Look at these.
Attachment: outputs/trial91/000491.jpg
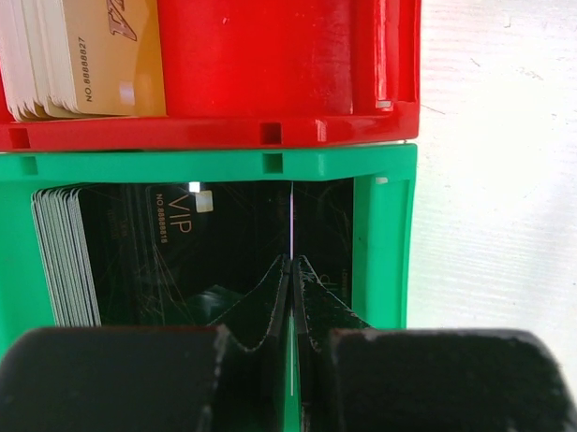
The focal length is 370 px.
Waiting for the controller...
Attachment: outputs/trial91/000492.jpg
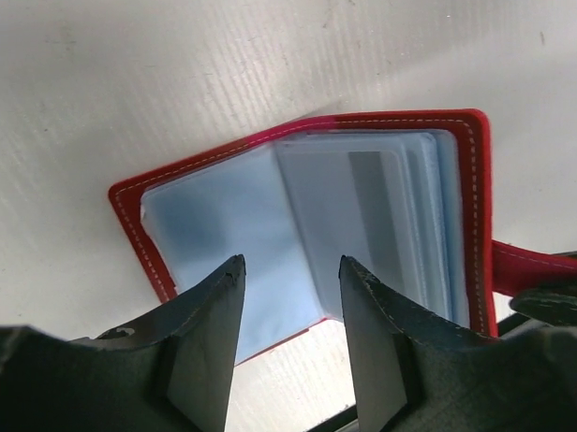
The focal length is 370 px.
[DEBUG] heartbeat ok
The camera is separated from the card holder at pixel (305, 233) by 16cm.
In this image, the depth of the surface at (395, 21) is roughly 16cm.
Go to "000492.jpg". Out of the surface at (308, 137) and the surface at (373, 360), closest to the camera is the surface at (373, 360).
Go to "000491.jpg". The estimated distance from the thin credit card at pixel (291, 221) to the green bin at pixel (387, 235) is 6cm.
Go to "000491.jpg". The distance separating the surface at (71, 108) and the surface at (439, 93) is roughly 17cm.
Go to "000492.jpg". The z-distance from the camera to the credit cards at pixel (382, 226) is 13cm.
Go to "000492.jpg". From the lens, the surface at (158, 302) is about 16cm away.
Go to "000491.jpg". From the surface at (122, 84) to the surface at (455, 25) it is 16cm.
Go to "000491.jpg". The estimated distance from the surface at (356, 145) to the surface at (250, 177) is 4cm.
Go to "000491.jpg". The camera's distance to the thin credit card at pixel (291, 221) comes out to 20cm.
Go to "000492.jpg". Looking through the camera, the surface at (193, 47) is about 14cm away.
